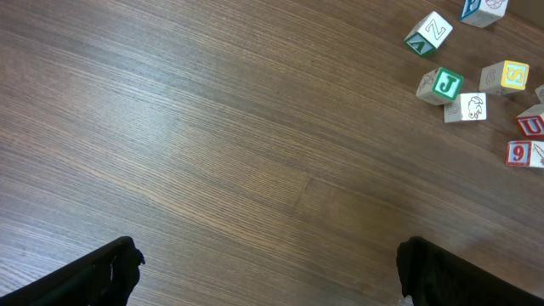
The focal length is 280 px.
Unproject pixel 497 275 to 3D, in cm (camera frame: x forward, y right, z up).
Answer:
(34.4, 28.4, -15.4)

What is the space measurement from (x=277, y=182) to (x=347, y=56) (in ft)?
0.561

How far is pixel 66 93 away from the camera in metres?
0.303

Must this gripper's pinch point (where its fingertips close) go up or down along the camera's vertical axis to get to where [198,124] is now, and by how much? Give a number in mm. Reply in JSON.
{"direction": "up", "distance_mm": 67}

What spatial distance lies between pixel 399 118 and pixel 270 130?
0.157 m

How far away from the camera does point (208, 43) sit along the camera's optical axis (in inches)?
12.42

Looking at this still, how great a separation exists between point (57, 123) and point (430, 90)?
41.8 centimetres

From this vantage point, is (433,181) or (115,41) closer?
(115,41)

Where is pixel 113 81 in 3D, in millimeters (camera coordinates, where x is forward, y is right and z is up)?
(307, -178, 81)

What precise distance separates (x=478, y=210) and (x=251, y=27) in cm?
35.7

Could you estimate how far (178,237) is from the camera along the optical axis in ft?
1.029

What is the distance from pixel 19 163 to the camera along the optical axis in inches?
11.80

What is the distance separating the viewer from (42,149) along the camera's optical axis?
302mm

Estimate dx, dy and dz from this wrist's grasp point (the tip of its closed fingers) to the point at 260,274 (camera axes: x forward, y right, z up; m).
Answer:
(0.226, -0.013, -0.108)

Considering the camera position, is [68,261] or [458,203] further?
[458,203]

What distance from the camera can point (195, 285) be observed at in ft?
1.035

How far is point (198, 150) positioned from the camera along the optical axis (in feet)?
1.033

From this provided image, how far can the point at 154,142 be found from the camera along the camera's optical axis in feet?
1.020

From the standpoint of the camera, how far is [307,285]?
32.5 cm

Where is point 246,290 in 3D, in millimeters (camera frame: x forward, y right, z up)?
(320, -30, -159)

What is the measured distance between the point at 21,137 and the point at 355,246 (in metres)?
0.398

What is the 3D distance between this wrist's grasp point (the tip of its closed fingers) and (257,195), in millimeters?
226

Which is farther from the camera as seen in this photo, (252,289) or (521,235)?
(521,235)

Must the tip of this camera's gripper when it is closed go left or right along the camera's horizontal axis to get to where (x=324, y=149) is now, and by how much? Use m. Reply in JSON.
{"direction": "right", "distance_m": 0.062}

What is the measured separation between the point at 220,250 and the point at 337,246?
5.40 inches
